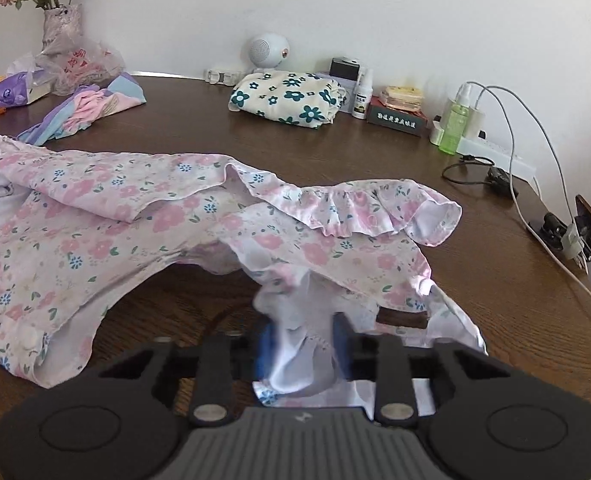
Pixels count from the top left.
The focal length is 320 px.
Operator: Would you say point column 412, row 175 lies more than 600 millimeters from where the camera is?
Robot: No
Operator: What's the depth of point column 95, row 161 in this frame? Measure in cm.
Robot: It's roughly 24.3 centimeters from the lens.
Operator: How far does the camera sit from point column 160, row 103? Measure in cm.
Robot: 48.6 centimeters.
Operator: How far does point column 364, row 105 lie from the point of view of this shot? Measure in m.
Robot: Close to 0.524 meters.
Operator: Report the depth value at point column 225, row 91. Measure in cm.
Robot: Roughly 58.0 centimeters from the viewpoint.
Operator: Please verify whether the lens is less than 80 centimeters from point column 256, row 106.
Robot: Yes
